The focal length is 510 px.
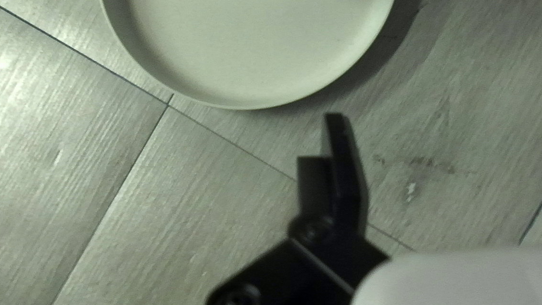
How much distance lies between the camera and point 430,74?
41.5cm

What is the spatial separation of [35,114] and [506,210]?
0.403 metres

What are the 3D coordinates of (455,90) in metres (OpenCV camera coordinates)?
(0.150, -0.050, 0.413)

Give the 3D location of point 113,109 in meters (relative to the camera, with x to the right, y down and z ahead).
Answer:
(-0.135, -0.037, 0.446)

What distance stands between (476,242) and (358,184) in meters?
0.331

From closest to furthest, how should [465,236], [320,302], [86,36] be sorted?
[320,302]
[465,236]
[86,36]

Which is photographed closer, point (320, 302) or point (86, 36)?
point (320, 302)

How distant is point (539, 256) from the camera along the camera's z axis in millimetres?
83

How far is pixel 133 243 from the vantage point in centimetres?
44.2

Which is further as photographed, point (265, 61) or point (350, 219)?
point (265, 61)

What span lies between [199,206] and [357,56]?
0.587 feet

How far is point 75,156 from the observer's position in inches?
17.68

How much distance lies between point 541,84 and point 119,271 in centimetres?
37.9

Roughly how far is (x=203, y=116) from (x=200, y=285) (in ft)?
0.462

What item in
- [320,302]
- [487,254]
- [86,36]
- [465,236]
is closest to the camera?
[487,254]

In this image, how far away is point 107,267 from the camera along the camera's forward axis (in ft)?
1.457

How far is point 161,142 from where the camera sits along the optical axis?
1.445ft

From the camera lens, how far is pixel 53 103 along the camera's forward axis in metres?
0.452

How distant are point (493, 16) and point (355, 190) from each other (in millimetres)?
357

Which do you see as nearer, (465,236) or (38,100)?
(465,236)

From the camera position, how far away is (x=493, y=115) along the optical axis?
1.341ft

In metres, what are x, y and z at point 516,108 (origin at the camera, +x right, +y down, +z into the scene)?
(0.197, -0.035, 0.407)

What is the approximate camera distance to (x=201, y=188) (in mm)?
436
